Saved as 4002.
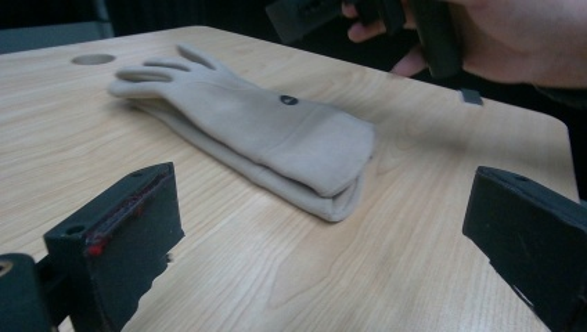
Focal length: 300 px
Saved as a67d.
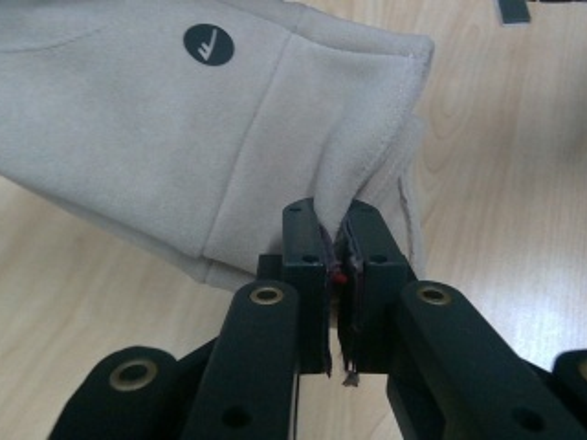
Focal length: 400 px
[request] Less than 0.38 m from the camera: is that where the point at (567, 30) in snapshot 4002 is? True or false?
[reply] true
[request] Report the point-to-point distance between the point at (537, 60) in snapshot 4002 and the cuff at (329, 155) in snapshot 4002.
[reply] Estimated: 0.147 m.
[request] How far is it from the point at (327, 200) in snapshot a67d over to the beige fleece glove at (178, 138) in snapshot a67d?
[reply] Straight line: 0.059 m.
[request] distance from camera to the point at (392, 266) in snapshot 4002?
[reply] Depth: 0.158 m.
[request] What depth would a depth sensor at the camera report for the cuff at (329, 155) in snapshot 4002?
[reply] Close to 0.202 m.
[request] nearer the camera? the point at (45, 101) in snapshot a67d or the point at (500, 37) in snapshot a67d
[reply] The point at (45, 101) in snapshot a67d.
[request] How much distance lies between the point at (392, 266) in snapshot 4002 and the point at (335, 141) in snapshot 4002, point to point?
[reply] About 0.091 m.
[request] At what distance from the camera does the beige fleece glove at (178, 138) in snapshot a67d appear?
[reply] Around 0.133 m.
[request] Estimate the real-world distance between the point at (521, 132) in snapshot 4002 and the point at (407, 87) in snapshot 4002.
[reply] It comes to 0.133 m.
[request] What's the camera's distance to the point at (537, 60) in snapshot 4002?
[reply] Maybe 0.192 m.
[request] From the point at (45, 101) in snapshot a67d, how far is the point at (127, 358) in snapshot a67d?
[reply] About 0.115 m.
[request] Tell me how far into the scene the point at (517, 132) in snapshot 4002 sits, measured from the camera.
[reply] 0.298 m or so.
